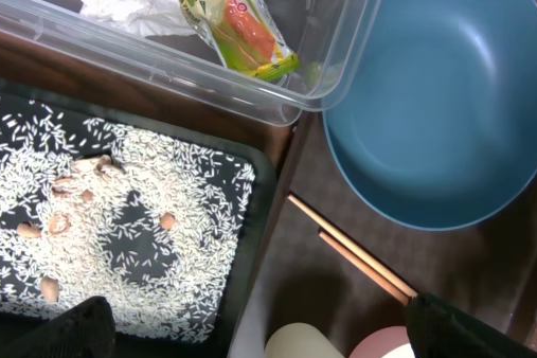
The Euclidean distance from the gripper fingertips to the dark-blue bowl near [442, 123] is 290 mm.
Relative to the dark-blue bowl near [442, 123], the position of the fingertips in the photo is lower.
